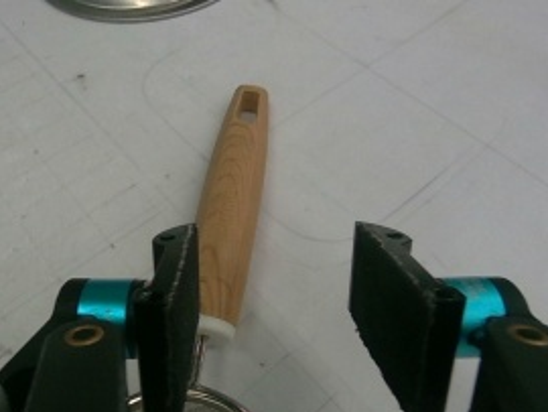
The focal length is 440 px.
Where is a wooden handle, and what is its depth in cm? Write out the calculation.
Location: (230, 203)
Edges: (202, 198), (258, 207)
Size in the image = √((258 − 202)² + (207 − 198)²) = 57 px
True size ≈ 2.1 cm
Depth = focal length × true size / size in the image = 440 × 2.1 / 57 = 16.2 cm
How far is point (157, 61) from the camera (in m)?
0.23
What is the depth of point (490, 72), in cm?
21.7
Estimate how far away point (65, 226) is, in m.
0.18
